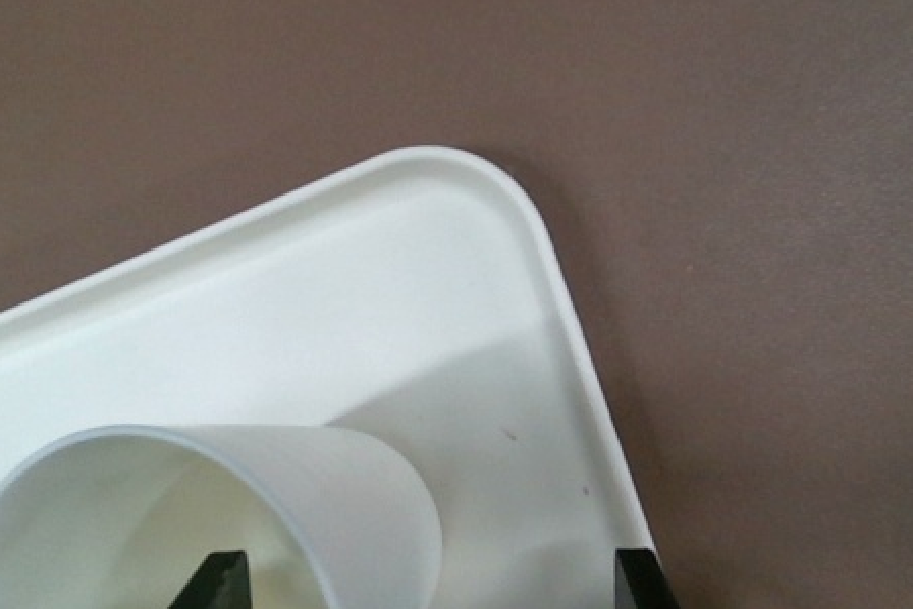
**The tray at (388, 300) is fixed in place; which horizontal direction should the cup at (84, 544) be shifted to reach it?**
Right.

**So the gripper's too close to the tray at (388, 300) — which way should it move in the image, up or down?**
Down.

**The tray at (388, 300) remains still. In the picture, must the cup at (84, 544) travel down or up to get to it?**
Up.

